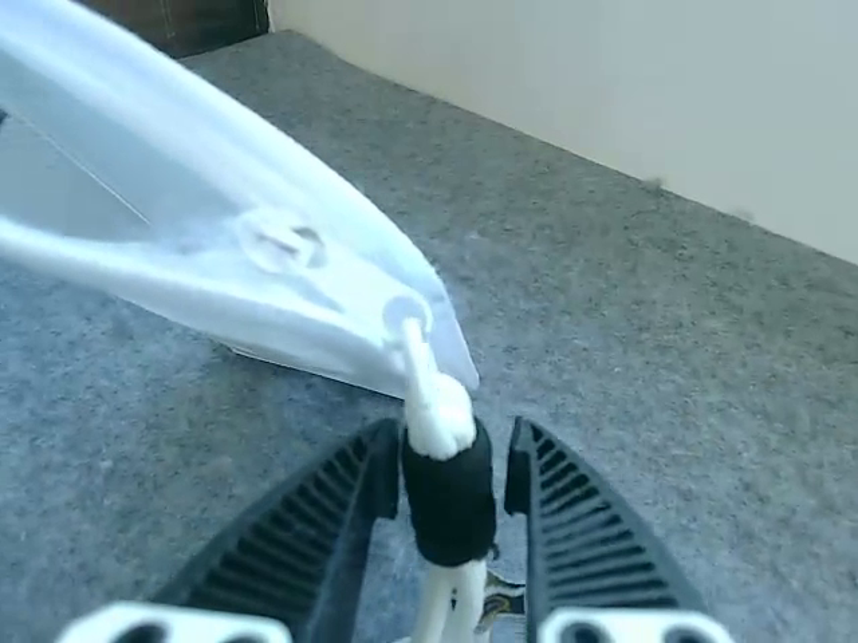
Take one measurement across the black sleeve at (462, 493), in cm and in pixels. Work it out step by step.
Physical span: about 1.7 cm
Edge pixels: (409, 503), (492, 489)
Span in the image = sqrt((492 - 409)^2 + (503 - 489)^2) = 84 px
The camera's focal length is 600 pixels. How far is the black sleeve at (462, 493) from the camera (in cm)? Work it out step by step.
Depth = focal length * physical span / span in the image = 600 * 1.7 / 84 = 12.1 cm
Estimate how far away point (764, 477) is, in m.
0.261
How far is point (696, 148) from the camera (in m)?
0.418
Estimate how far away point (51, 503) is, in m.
0.236
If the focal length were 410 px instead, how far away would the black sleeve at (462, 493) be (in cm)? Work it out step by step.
Depth = focal length * physical span / span in the image = 410 * 1.7 / 84 = 8.3 cm
